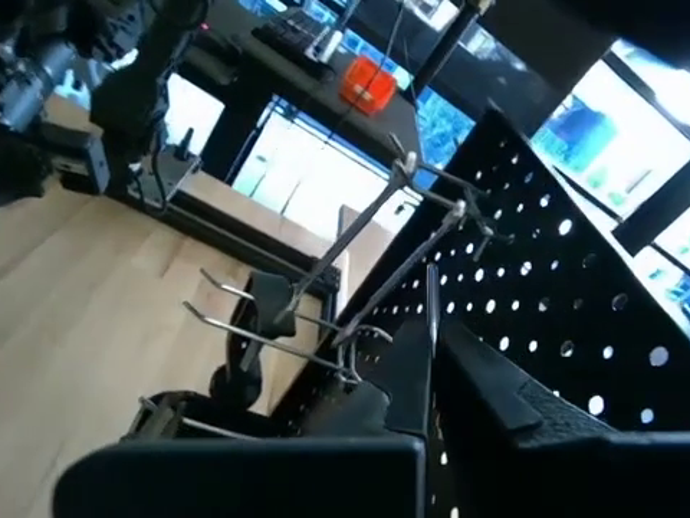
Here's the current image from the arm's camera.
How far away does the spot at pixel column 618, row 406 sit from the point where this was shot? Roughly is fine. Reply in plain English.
Around 0.13 meters.
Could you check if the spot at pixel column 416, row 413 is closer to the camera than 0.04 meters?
No.
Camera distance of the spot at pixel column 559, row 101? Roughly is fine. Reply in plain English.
Looks like 3.18 meters.
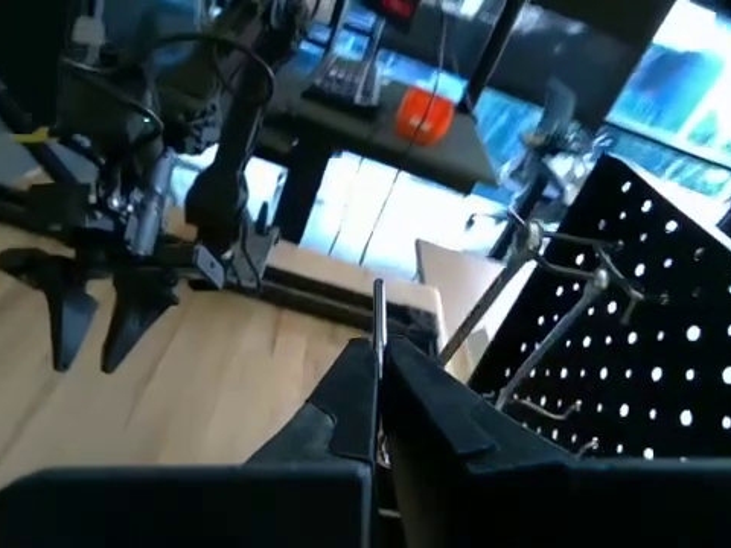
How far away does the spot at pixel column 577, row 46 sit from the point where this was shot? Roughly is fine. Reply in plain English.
Around 3.08 meters.
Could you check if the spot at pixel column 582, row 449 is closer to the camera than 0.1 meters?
No.
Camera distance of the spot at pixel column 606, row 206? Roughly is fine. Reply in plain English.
Looks like 0.29 meters.
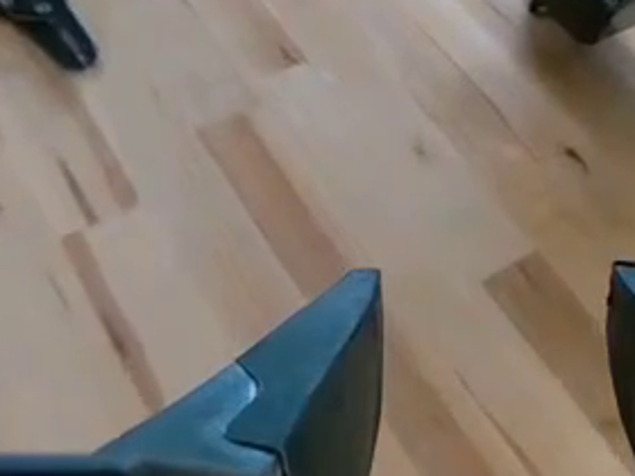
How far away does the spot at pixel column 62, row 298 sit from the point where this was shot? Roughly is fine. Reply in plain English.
Around 0.37 meters.
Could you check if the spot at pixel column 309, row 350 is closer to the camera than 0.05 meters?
No.
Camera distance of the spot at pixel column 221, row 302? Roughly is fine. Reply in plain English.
Looks like 0.37 meters.
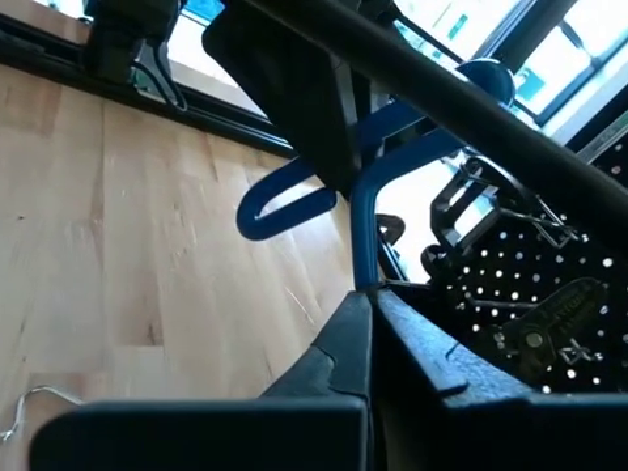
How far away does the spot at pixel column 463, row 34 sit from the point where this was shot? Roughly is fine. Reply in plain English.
Around 3.78 meters.
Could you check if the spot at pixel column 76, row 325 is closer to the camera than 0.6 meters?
Yes.
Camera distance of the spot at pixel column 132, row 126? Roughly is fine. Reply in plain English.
Looks like 0.51 meters.
